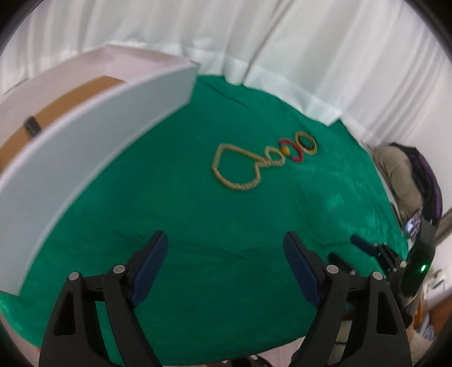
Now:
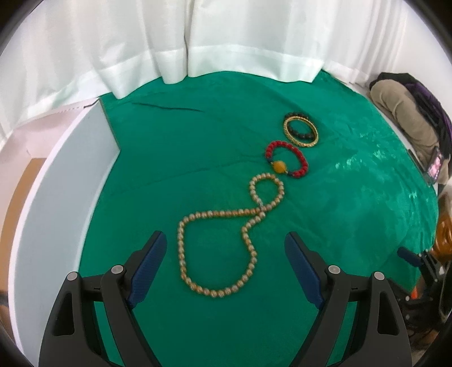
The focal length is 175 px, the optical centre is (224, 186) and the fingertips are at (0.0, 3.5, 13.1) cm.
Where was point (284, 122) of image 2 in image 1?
[296, 134]
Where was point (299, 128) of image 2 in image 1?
[305, 141]
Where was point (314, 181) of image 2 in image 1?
[304, 168]
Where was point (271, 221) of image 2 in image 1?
[273, 170]
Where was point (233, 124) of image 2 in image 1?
[264, 122]
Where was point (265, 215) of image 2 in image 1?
[271, 166]
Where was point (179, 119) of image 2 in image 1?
[231, 105]
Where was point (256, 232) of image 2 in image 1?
[263, 170]
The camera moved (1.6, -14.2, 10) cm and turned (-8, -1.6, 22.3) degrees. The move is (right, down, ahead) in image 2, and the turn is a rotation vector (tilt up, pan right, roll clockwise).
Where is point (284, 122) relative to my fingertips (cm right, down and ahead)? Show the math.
In image 1: (296, 134)
Lens distortion: too large to triangulate
Estimated depth ≈ 29.0 cm
Right of the camera ≈ 10.8 cm
Down from the camera ≈ -11.8 cm
Offset = (right, down, depth) - fingertips = (10.8, -11.8, 29.0) - (0.0, 3.5, 13.1) = (10.8, -15.3, 15.9) cm
Between the fingers? no
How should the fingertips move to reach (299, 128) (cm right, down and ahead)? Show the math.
In image 1: (305, 141)
Lens distortion: too large to triangulate
Estimated depth ≈ 29.2 cm
Right of the camera ≈ 14.0 cm
Down from the camera ≈ -10.9 cm
Offset = (right, down, depth) - fingertips = (14.0, -10.9, 29.2) - (0.0, 3.5, 13.1) = (14.0, -14.4, 16.1) cm
Between the fingers? no
